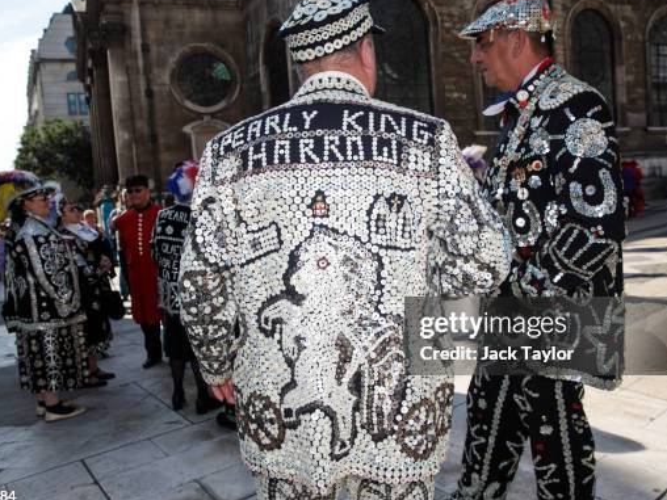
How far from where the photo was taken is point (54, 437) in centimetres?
443

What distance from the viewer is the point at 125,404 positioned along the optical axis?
505cm

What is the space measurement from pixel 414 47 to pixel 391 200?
1672cm

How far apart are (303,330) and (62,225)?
5.37 meters

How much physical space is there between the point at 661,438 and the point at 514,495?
3.67 ft

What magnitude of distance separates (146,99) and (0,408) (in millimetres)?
17486

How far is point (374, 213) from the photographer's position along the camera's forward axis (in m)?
1.57

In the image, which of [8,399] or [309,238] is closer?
[309,238]

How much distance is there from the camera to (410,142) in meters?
1.58

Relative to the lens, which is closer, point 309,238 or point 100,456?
point 309,238

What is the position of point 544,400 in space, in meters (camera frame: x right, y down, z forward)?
(0.79, 0.57, 2.09)

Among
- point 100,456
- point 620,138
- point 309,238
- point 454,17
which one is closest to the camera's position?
point 309,238

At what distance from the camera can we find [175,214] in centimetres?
479

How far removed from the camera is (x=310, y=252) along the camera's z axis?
5.12 feet

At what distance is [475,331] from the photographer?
2212mm

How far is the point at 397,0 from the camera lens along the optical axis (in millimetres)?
16616

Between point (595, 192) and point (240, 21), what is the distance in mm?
21966

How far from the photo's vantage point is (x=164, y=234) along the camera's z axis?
15.7 ft

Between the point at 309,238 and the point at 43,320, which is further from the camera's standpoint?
the point at 43,320

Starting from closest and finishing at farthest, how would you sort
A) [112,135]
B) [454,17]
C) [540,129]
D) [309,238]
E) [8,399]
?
[309,238] < [540,129] < [8,399] < [454,17] < [112,135]

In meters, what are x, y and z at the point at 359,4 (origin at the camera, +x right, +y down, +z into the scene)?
(0.08, -0.72, 1.62)

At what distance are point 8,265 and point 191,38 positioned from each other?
1849 centimetres

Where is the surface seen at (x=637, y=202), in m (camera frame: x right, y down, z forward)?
(9.05, -1.41, 16.50)
